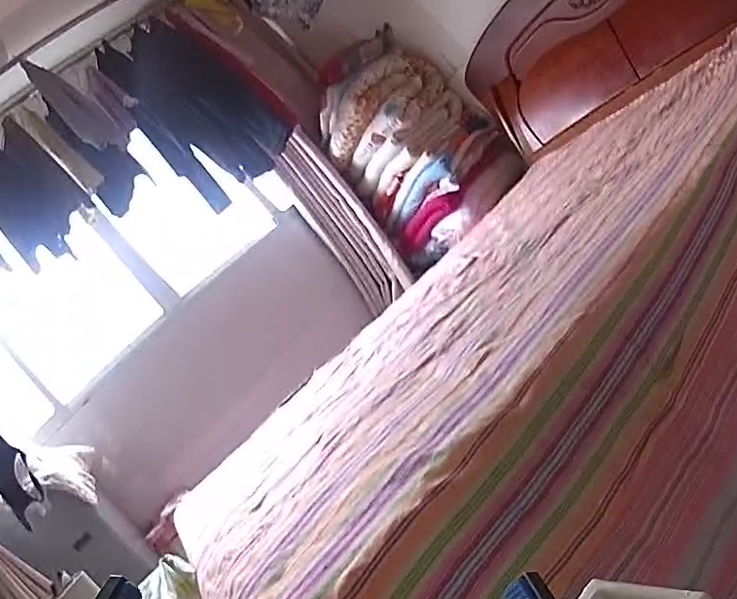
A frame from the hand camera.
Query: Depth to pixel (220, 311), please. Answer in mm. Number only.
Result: 2942
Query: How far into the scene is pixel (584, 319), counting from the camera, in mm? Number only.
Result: 560
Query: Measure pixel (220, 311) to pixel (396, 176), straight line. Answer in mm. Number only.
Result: 1088
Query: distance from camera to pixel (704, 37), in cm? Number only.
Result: 152.4
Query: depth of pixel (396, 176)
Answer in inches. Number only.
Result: 110.2
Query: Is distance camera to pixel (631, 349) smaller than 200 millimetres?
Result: no
